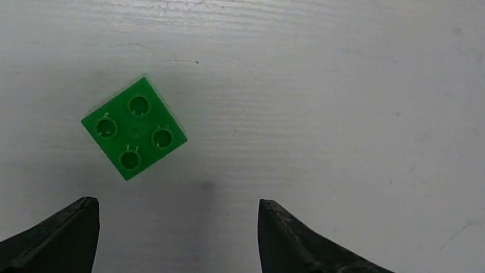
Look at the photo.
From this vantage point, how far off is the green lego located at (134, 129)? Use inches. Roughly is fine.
7 inches.
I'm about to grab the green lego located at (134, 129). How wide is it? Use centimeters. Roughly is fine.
3 centimeters.
